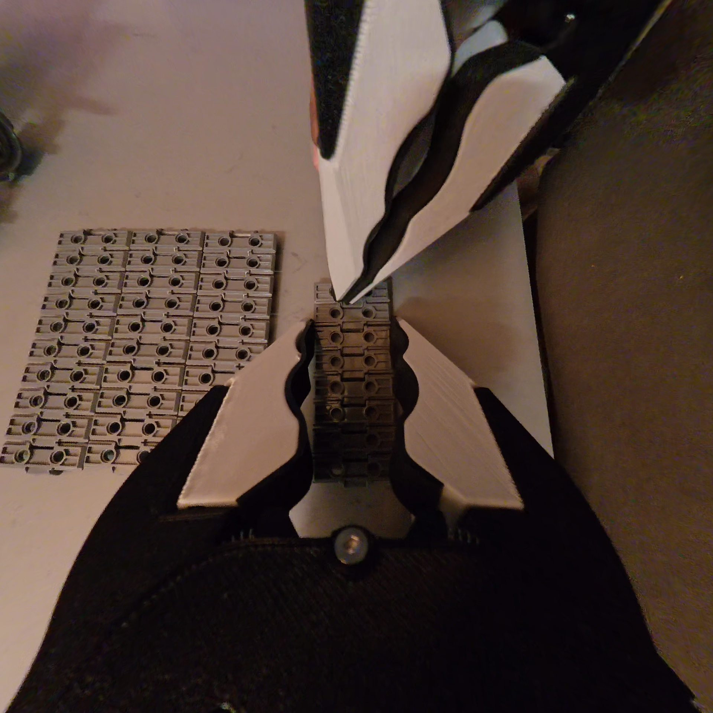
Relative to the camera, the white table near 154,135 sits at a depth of 0.18 m.
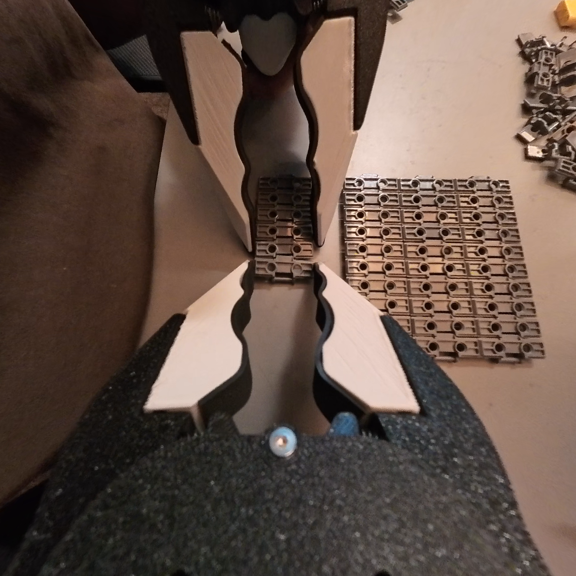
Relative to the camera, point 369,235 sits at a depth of 0.16 m.
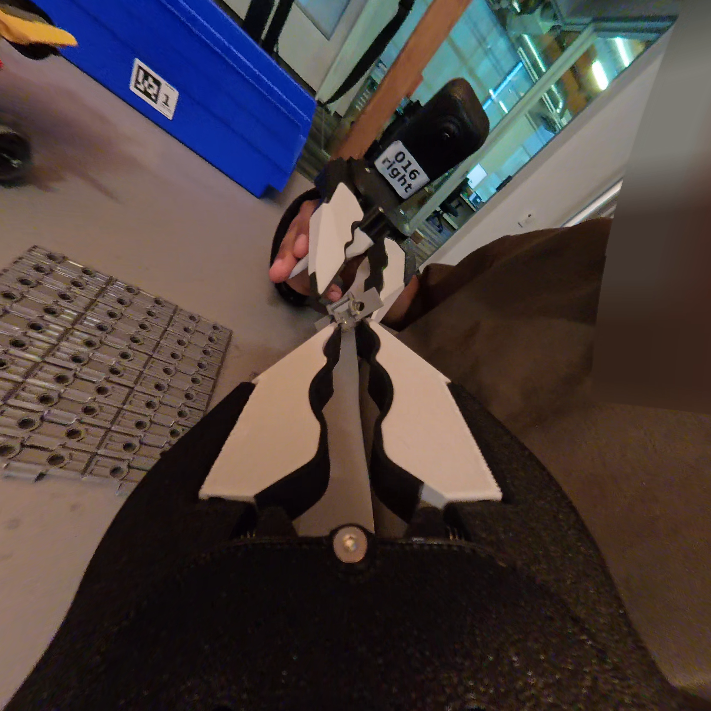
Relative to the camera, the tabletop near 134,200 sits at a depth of 0.25 m.
